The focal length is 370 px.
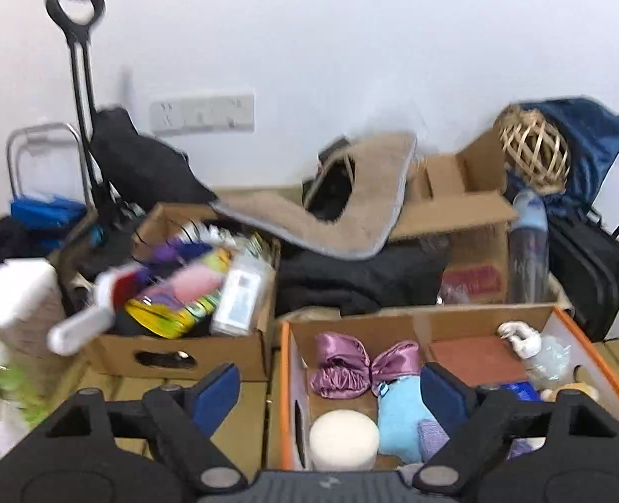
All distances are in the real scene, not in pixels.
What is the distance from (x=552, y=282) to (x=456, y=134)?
479mm

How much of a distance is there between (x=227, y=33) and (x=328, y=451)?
0.838 meters

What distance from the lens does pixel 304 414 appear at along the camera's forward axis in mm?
317

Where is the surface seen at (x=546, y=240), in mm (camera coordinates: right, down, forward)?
(394, -24, 532)

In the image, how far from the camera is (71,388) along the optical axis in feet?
1.163

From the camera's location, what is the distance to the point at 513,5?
2.220 ft

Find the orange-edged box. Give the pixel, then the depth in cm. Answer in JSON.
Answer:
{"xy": [285, 384], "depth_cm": 29.2}

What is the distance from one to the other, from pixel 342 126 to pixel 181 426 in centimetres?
84.6

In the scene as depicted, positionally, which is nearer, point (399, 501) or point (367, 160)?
point (399, 501)

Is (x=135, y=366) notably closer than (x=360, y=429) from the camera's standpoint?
No

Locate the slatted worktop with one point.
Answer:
(243, 408)

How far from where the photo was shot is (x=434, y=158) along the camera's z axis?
0.774 metres

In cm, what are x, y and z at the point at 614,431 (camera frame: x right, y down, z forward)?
(7.2, 4.1, 5.8)

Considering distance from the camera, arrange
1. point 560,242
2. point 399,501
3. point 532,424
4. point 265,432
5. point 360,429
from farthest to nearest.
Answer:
point 560,242 > point 265,432 > point 360,429 > point 532,424 > point 399,501

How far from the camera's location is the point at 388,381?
34.1cm

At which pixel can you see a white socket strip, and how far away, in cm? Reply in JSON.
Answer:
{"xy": [203, 113], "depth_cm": 82.6}

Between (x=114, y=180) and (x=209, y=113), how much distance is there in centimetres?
29.5

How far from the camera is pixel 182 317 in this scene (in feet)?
1.199

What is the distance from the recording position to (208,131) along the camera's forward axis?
84.7 cm

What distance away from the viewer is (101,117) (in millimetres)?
618

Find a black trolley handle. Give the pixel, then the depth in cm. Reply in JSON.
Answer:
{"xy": [75, 9], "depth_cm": 64.3}
